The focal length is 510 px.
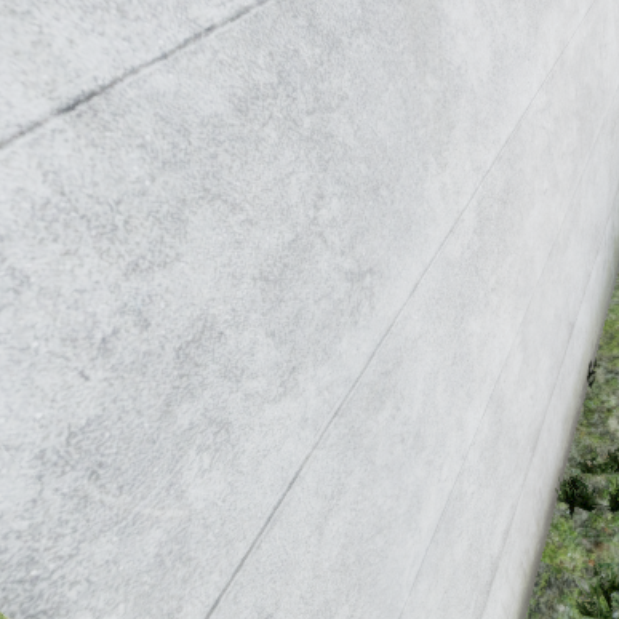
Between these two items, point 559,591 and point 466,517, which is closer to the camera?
point 466,517

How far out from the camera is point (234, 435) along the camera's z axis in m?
1.61

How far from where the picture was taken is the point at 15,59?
963mm

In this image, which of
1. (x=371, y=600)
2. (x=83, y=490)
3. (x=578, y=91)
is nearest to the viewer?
(x=83, y=490)

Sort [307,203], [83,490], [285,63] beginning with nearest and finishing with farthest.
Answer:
[83,490], [285,63], [307,203]

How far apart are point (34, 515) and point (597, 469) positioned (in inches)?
220

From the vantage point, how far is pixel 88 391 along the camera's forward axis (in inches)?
48.4

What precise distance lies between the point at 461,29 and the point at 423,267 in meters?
1.21

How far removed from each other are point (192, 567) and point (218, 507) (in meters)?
0.16

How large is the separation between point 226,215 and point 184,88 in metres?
0.35

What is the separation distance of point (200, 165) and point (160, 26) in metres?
0.35

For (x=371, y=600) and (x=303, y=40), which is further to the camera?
(x=371, y=600)

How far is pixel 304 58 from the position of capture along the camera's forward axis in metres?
1.54

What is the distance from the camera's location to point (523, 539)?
4459 mm

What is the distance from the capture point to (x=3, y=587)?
1182mm

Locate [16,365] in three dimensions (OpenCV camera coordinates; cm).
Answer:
(-58, 10, 110)

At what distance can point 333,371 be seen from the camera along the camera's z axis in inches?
76.9

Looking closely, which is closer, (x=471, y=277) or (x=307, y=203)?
(x=307, y=203)

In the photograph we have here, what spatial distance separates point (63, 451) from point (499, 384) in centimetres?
292

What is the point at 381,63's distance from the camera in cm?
186

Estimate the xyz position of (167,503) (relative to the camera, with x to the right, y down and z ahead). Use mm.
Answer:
(-365, 489, 1466)

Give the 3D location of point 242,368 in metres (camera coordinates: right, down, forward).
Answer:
(-0.19, 0.16, 1.59)

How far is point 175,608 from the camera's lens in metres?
1.56
